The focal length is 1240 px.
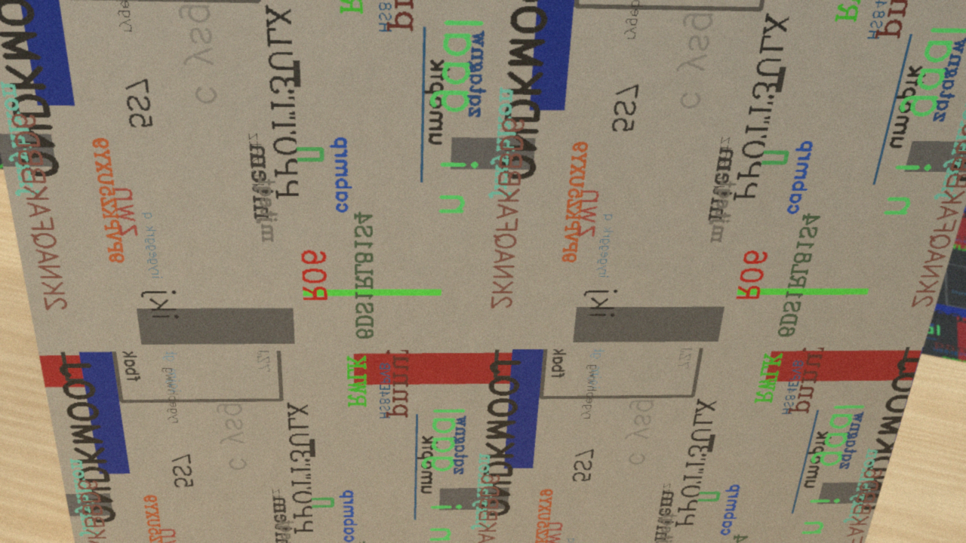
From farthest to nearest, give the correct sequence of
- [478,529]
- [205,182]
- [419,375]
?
1. [478,529]
2. [419,375]
3. [205,182]

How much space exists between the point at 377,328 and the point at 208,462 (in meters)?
0.046

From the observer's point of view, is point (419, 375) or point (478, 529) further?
point (478, 529)

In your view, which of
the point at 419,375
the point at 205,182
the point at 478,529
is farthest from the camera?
the point at 478,529

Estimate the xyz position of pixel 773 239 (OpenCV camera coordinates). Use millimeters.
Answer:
(52, -6, 224)

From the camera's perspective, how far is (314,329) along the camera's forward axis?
228mm

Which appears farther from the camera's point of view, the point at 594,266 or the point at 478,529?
the point at 478,529

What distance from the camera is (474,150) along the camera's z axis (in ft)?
0.688

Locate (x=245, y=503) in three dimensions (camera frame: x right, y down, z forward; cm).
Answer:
(-4.8, 4.7, 25.0)

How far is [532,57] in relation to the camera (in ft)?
0.659

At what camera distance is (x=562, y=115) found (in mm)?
207

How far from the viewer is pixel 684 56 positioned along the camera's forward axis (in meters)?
0.203

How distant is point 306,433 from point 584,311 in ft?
0.194

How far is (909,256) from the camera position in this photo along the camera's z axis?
0.747 feet

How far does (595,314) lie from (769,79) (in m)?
0.054

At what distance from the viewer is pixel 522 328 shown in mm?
231

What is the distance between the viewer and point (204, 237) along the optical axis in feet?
0.707

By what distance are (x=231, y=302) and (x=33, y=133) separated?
4.5 cm

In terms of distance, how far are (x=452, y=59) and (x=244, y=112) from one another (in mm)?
35

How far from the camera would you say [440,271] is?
0.223m

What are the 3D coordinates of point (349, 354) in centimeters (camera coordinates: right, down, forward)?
(-2.5, 1.5, 23.1)

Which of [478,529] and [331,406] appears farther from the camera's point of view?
[478,529]

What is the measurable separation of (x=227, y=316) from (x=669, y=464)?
0.307ft
